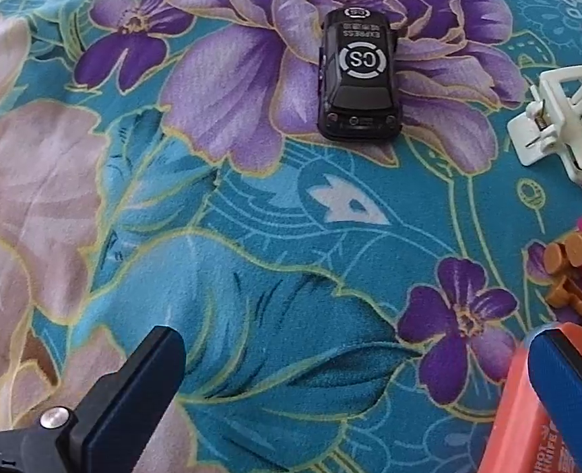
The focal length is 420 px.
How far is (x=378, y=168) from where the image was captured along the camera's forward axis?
0.499 ft

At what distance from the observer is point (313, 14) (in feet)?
0.611

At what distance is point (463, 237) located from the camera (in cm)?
13.9

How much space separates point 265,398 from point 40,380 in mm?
85

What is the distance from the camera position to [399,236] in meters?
0.140

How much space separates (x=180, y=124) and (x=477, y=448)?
0.535 ft

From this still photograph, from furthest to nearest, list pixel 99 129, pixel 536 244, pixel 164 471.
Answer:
pixel 99 129 > pixel 536 244 > pixel 164 471

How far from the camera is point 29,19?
180 millimetres

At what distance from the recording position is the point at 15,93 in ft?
0.564

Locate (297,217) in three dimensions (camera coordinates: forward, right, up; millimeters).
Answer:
(144, 2, 7)

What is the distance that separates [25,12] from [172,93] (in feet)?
0.444

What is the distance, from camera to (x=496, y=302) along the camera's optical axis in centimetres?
12.9

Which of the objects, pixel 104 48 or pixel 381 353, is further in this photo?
pixel 104 48

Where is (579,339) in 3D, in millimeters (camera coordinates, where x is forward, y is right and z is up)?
(105, 90, -35)

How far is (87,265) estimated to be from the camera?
0.140 meters

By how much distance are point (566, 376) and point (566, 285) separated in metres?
0.061

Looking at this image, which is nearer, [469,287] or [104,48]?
[469,287]

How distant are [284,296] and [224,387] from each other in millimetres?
35

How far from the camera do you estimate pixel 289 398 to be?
0.396 ft

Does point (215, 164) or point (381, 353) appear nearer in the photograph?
point (381, 353)

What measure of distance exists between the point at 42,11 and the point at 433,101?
0.224 metres

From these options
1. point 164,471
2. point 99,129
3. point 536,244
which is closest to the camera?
point 164,471

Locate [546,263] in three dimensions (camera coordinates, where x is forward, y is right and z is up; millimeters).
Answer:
(133, 95, -12)
